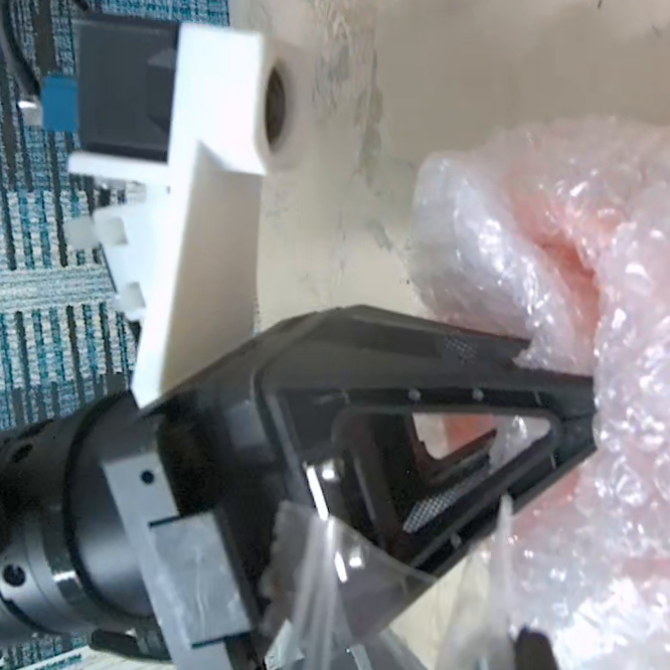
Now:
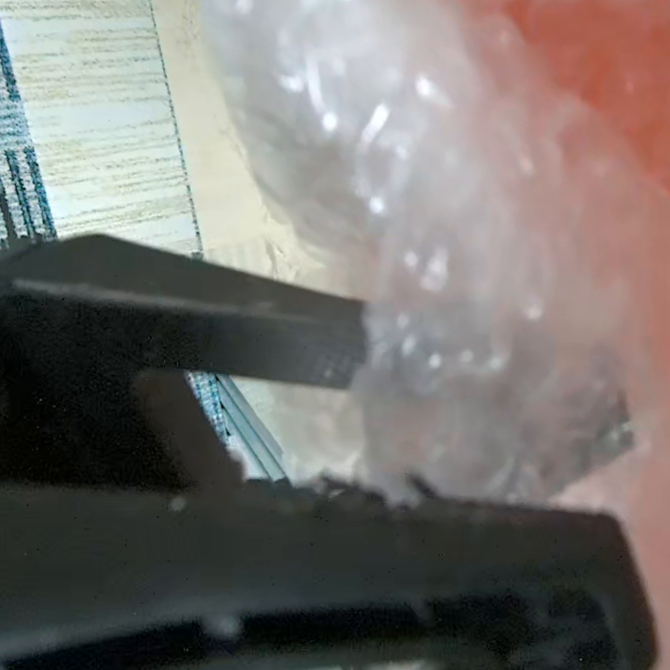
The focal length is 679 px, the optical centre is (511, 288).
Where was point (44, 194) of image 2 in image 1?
[139, 337]
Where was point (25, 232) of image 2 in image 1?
[119, 368]
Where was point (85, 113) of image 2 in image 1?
hidden
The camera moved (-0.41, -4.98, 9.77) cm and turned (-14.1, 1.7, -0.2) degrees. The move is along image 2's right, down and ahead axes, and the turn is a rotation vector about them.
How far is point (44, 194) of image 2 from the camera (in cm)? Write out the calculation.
In image 1: (139, 337)
Lens distortion: small
Without the rotation = (139, 337) rotated by (14.1, -1.7, 0.2) degrees = (107, 167)
Parallax in x = 107 − 44 = 63 px
Pixels from centre = 107 − 511 = -404 px
Depth = (focal length × move right − pixels from centre × move ahead) ÷ parallax = (679 × (-0.41) − (-404) × 9.77) ÷ 63 = (-278.39 − (-3947.08)) ÷ 63 = 3668.69 ÷ 63 = 58.2 cm
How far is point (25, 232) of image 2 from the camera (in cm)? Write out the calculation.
In image 1: (119, 368)
Lens distortion: small
Without the rotation = (119, 368) rotated by (14.1, -1.7, 0.2) degrees = (91, 199)
Parallax in x = 91 − 25 = 66 px
Pixels from centre = 91 − 511 = -420 px
Depth = (focal length × move right − pixels from centre × move ahead) ÷ parallax = (679 × (-0.41) − (-420) × 9.77) ÷ 66 = (-278.39 − (-4103.4)) ÷ 66 = 3825.01 ÷ 66 = 58.0 cm
